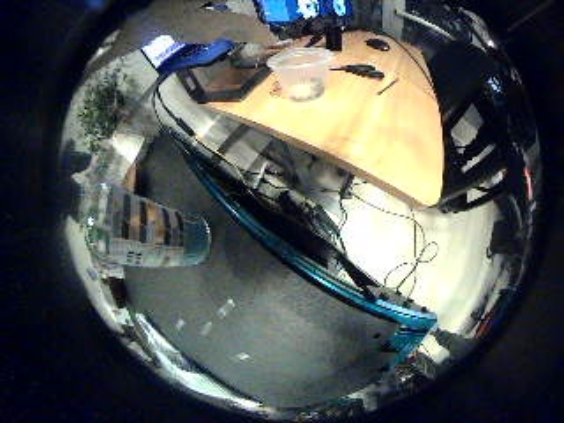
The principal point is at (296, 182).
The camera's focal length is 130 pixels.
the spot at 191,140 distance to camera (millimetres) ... 516
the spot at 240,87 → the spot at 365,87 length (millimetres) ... 316
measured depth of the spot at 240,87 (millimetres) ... 296
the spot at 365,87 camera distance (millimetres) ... 236
